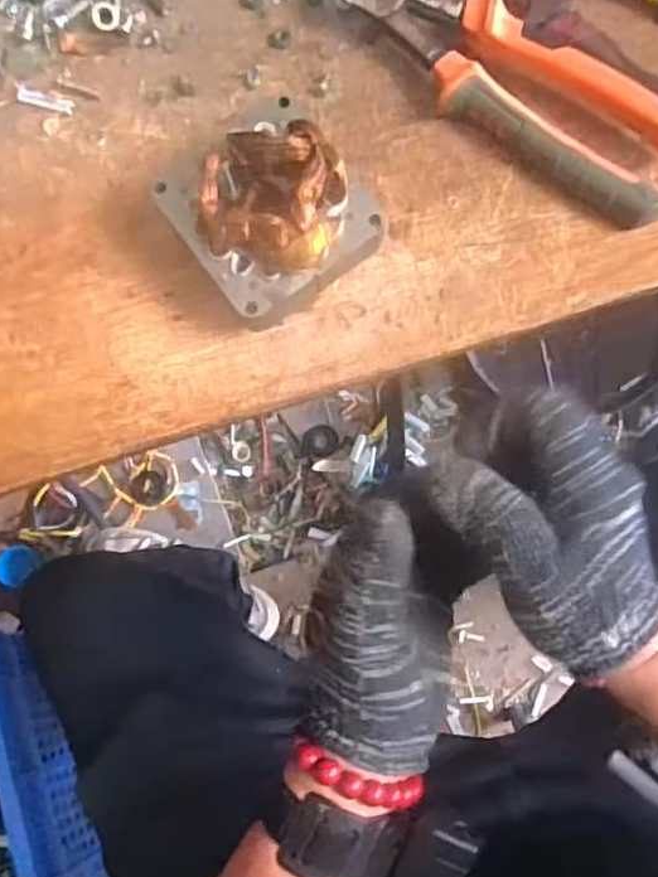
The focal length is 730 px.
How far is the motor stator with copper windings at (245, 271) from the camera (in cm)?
34.4
